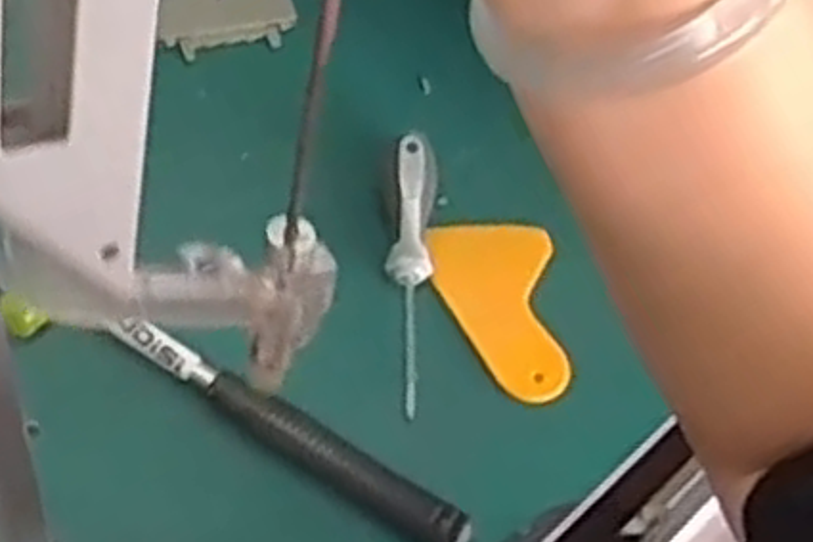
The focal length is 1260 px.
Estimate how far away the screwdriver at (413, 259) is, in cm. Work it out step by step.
Opposite edges: (427, 139), (404, 418)
True size across the view ≈ 14.3 cm
Apparent size = sqrt((427 - 404)^2 + (418 - 139)^2) = 280 px
Distance = focal length * true size / apparent size = 1260 * 14.3 / 280 = 64.3 cm
